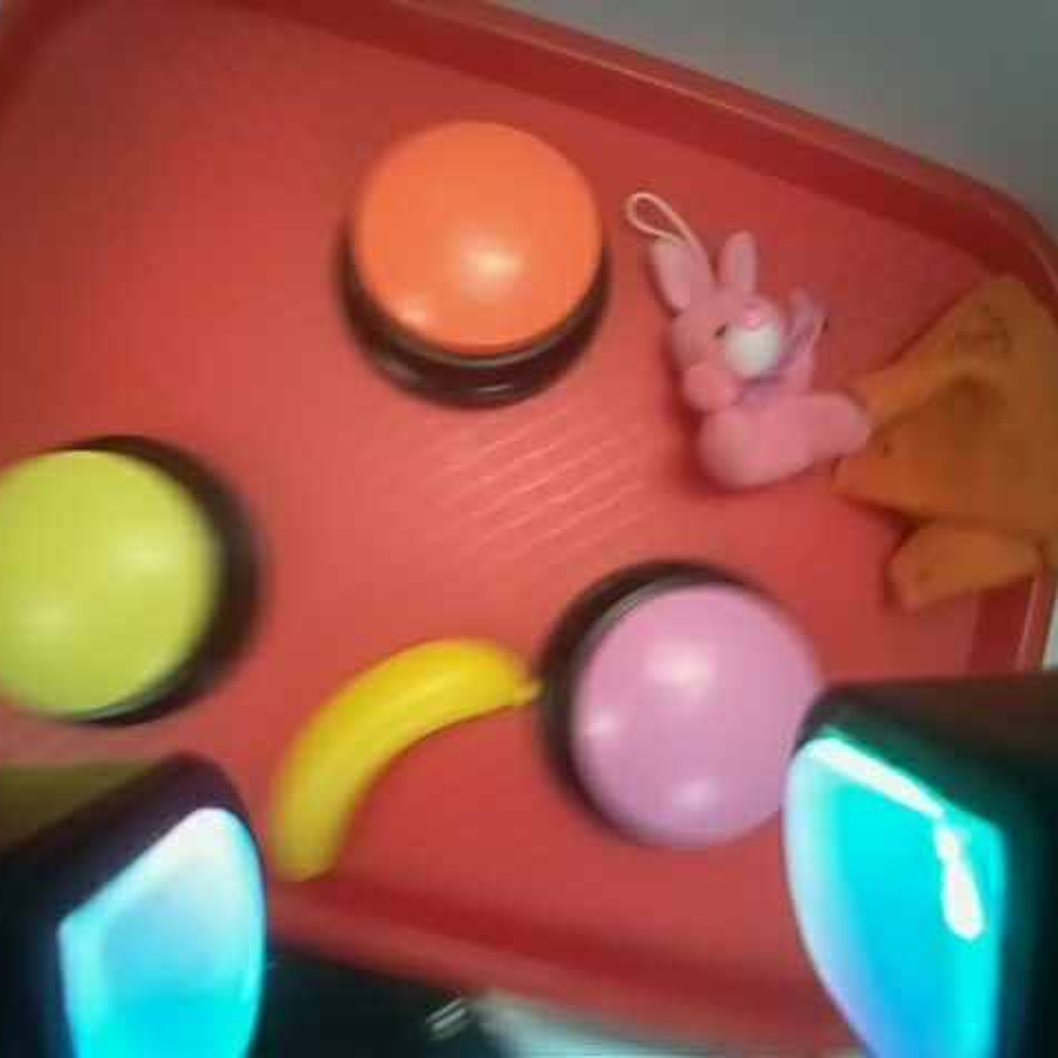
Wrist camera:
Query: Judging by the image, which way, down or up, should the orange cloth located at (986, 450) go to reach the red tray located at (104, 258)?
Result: Up
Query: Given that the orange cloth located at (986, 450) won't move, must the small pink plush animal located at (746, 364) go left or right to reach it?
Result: Right
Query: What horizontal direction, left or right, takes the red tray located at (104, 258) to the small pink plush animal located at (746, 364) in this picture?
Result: Right
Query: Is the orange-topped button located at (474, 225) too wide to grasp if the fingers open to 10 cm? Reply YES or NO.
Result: NO
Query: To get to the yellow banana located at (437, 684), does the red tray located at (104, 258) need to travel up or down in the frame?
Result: Down
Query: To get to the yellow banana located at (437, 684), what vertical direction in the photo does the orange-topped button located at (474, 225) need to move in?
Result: Down
